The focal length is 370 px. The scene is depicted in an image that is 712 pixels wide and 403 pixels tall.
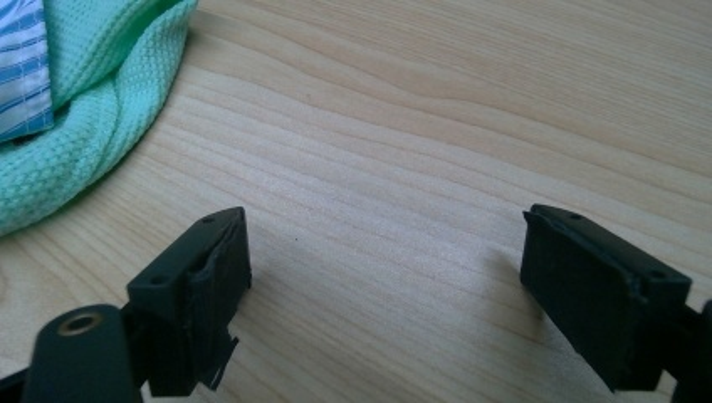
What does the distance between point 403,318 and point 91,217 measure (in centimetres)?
10.0

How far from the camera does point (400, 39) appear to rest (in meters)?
0.153

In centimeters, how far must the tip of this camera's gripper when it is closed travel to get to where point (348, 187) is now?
1.7

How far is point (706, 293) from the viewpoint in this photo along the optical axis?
10.2 centimetres

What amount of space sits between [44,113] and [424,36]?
141 mm

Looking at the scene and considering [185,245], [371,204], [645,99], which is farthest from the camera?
[645,99]

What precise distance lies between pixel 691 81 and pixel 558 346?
0.401 feet

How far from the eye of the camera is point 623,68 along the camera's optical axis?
0.144 meters

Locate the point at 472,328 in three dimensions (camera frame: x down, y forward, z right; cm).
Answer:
(3.4, 9.8, 3.2)

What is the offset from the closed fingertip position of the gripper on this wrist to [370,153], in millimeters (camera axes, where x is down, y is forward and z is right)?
(-23, 13, -4)

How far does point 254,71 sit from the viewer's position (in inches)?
5.67

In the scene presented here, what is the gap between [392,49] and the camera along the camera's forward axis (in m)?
0.150

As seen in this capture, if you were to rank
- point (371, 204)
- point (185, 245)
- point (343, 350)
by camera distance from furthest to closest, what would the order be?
point (371, 204), point (343, 350), point (185, 245)

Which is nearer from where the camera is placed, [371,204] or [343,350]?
[343,350]

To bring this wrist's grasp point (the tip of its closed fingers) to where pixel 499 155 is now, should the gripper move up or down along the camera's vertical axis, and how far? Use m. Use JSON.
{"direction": "up", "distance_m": 0.022}

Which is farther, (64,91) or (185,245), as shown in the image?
(64,91)

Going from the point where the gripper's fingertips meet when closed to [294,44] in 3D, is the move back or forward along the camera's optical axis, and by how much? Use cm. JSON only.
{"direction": "forward", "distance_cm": 3.9}

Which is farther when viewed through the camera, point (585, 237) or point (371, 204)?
point (371, 204)

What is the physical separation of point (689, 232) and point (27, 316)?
193mm

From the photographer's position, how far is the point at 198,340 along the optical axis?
0.063 metres

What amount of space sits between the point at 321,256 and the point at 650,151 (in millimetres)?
118

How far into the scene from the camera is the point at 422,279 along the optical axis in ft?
0.342

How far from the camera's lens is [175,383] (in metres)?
0.062

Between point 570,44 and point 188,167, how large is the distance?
0.158m

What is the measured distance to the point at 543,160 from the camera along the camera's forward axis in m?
0.124

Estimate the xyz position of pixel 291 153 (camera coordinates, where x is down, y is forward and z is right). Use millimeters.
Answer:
(-16, 125, -22)

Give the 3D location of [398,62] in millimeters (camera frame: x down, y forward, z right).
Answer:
(-56, 146, 17)
